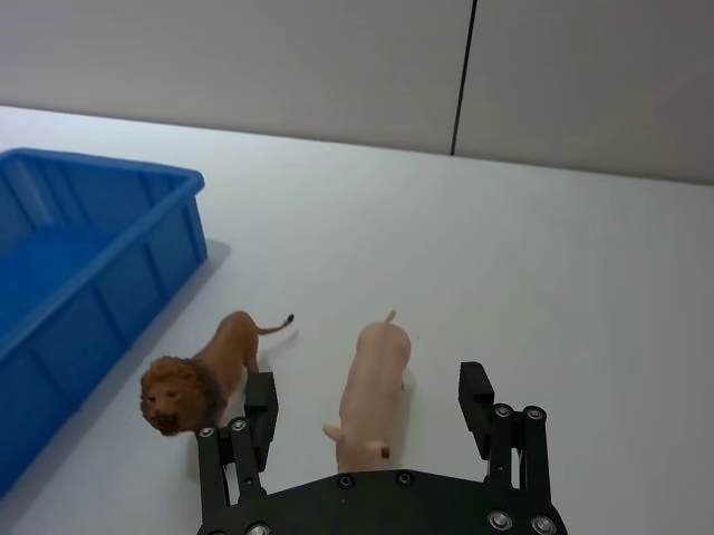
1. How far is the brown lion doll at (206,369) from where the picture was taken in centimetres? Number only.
20.2
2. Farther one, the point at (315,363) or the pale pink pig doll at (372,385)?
point at (315,363)
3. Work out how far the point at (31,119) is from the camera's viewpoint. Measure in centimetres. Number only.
58.3
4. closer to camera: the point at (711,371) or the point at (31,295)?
point at (711,371)
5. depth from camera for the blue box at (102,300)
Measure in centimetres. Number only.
25.1
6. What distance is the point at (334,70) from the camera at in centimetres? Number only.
49.1
